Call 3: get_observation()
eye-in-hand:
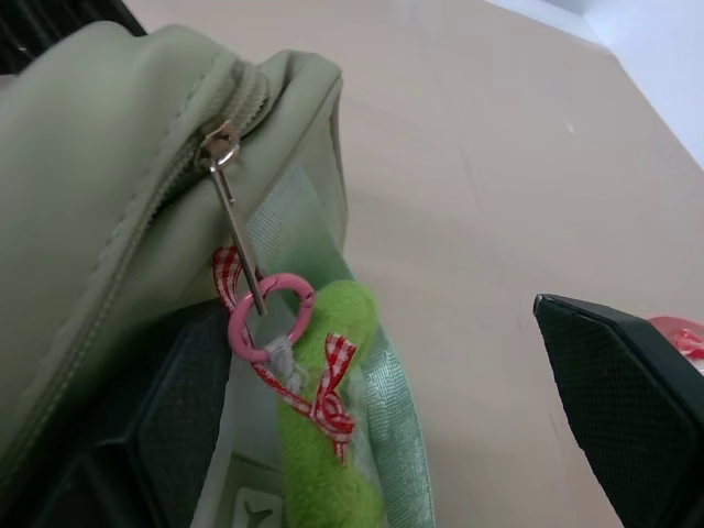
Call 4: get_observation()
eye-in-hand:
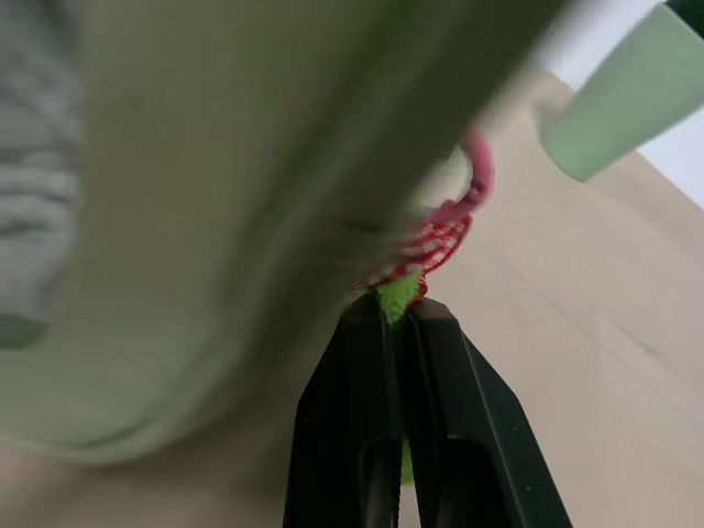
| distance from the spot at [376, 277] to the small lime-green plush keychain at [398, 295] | 0.5 centimeters |
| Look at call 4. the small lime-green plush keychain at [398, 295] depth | 8.3 centimeters |
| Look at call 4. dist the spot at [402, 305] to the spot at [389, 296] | 0.3 centimeters |
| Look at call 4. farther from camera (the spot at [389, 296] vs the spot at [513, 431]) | The spot at [389, 296] |
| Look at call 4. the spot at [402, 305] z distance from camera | 8.3 centimeters |
